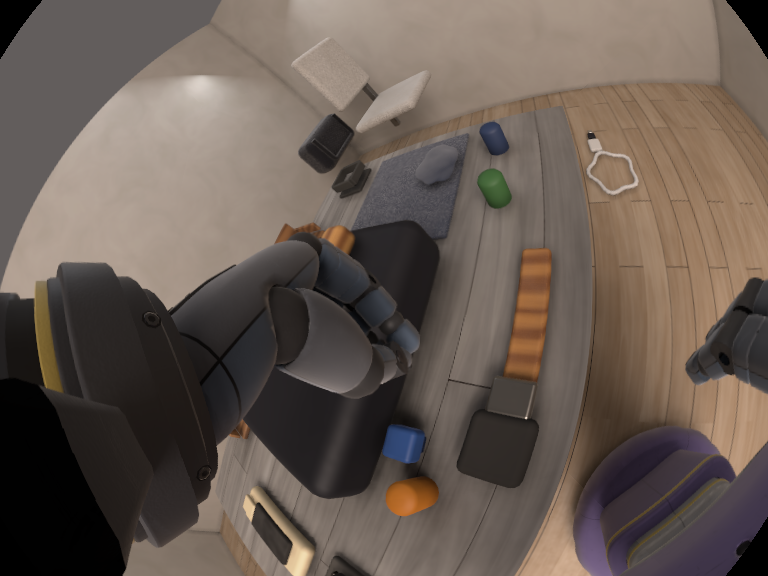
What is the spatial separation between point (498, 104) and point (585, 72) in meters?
0.859

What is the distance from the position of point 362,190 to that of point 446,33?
179.7 cm

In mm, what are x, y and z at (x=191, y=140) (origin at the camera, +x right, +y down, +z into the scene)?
(-1601, -1227, 1600)

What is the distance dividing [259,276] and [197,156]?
2.449 m

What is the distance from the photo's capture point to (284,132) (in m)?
2.256

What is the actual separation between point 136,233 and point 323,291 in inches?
87.42

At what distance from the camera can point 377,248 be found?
0.438m

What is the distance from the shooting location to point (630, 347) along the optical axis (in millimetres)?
699

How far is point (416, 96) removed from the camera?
48.89 inches

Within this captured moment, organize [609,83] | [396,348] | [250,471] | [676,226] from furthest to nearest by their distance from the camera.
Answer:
1. [609,83]
2. [676,226]
3. [250,471]
4. [396,348]

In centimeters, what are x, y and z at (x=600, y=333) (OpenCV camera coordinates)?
(84.8, 17.8, 80.7)

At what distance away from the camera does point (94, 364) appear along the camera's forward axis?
20mm

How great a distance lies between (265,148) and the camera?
213.0 centimetres

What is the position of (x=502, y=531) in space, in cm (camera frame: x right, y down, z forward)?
(15.3, 31.4, 22.1)

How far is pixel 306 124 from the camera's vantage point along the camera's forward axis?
2.433 meters

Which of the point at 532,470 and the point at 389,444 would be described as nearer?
the point at 532,470

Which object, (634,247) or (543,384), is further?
(634,247)

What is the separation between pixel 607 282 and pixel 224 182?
104.38 inches

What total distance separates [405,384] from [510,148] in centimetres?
55.1

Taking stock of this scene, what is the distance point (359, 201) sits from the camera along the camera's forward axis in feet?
2.673

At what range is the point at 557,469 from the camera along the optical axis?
0.228 m

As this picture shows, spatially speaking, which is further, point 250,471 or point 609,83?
point 609,83

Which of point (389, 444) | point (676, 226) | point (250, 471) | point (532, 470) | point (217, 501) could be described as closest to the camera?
point (532, 470)
